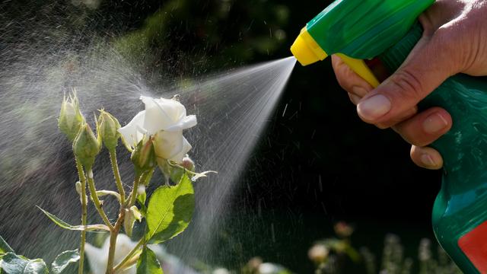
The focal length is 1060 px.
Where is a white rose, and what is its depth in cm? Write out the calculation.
Pixel: (161, 127)
Opposite edges: (135, 116), (190, 144)
Span in pixels = √((190 - 135)² + (144 - 116)²) = 62 px
Real span ≈ 4.3 cm
Depth = focal length × real span / span in pixels = 1060 × 4.3 / 62 = 73.5 cm
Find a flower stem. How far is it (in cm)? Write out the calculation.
Pixel: (97, 200)
Opposite edges: (87, 171), (110, 230)
Span in pixels = √((110 - 87)² + (230 - 171)²) = 63 px
Real span ≈ 4.4 cm
Depth = focal length × real span / span in pixels = 1060 × 4.4 / 63 = 74.0 cm
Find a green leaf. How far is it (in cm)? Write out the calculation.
Pixel: (74, 227)
Opposite edges: (37, 207), (109, 230)
Span in pixels = √((109 - 37)² + (230 - 207)²) = 76 px
Real span ≈ 5.1 cm
Depth = focal length × real span / span in pixels = 1060 × 5.1 / 76 = 71.1 cm
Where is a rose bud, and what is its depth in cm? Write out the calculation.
Pixel: (70, 117)
Opposite edges: (70, 141), (71, 93)
Span in pixels = √((71 - 70)² + (141 - 93)²) = 48 px
Real span ≈ 3.3 cm
Depth = focal length × real span / span in pixels = 1060 × 3.3 / 48 = 72.9 cm
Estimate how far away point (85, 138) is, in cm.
71.6
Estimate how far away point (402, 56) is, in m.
0.954
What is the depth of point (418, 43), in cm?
94.3
